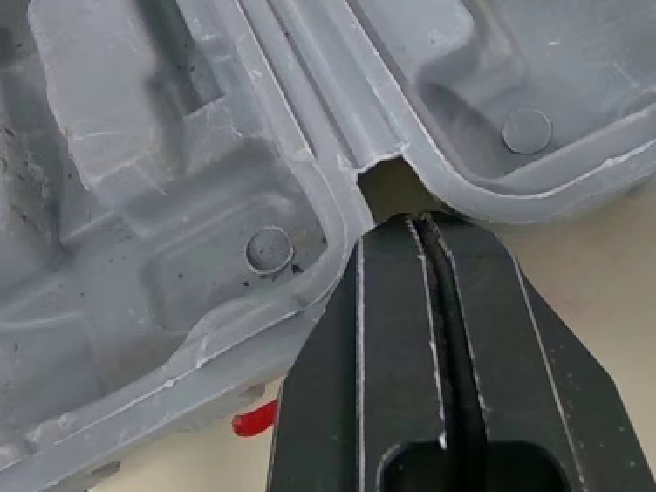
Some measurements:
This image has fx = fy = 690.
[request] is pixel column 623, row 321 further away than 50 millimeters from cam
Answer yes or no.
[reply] Yes
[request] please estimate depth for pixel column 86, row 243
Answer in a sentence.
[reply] The image puts pixel column 86, row 243 at a depth of 124 millimeters.
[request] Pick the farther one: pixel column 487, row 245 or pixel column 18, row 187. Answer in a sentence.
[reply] In this photo, of pixel column 487, row 245 and pixel column 18, row 187, the more distant one is pixel column 18, row 187.
